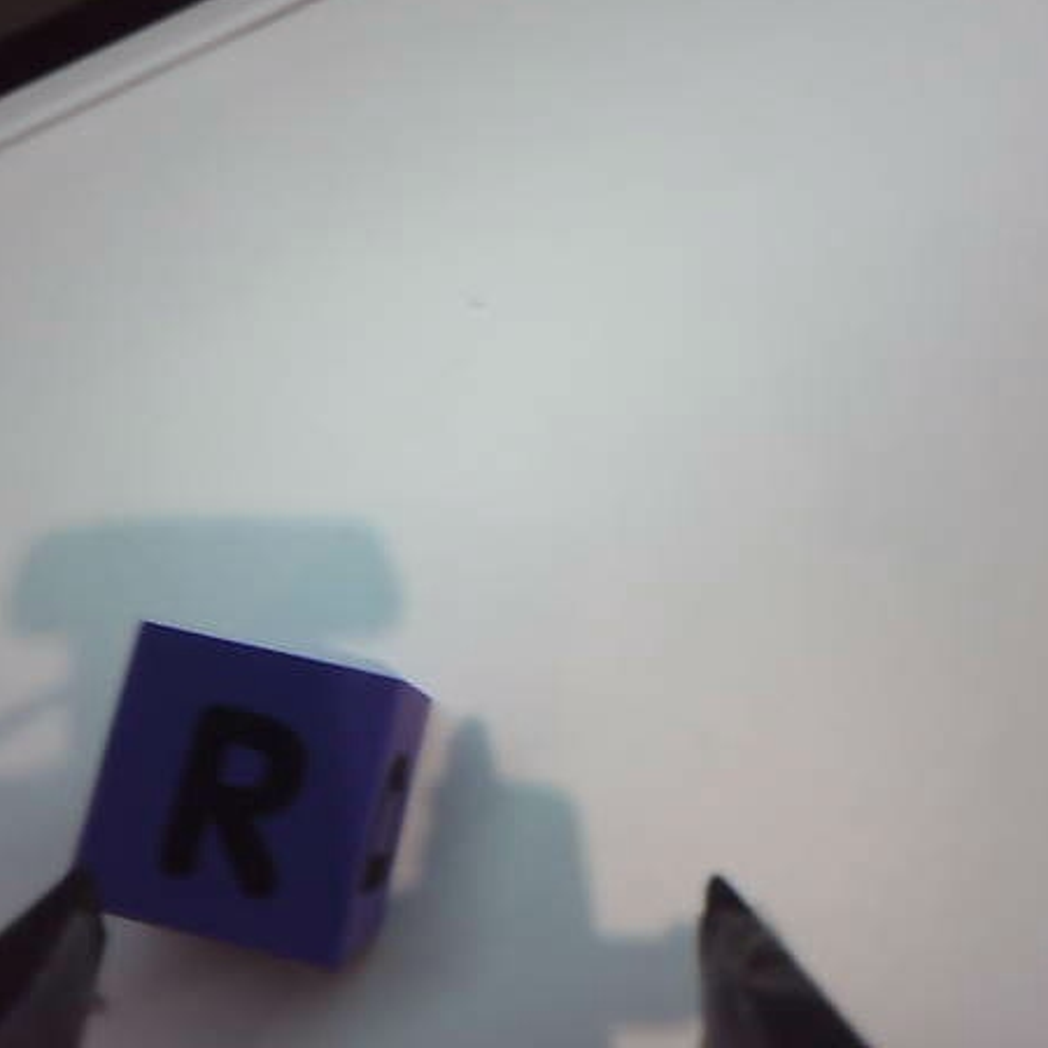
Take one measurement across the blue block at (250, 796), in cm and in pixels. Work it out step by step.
Real size ≈ 4.8 cm
Opposite edges: (218, 937), (284, 654)
Apparent size = √((284 - 218)² + (937 - 654)²) = 291 px
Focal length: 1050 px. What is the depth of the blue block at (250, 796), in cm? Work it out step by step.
Depth = focal length · real size / apparent size = 1050 · 4.8 / 291 = 17.3 cm
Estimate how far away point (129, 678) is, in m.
0.192
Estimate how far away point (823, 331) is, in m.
0.254
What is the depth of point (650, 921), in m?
0.225
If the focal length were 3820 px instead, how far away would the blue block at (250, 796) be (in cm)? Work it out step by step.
Depth = focal length · real size / apparent size = 3820 · 4.8 / 291 = 63.0 cm
